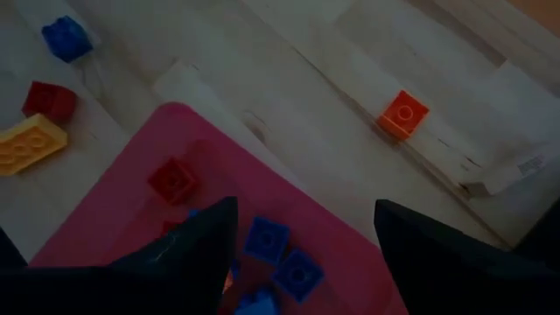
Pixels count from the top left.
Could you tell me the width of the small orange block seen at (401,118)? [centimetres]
3.0
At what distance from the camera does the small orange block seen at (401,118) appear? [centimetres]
25.0
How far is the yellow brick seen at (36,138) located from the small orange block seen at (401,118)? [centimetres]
33.8
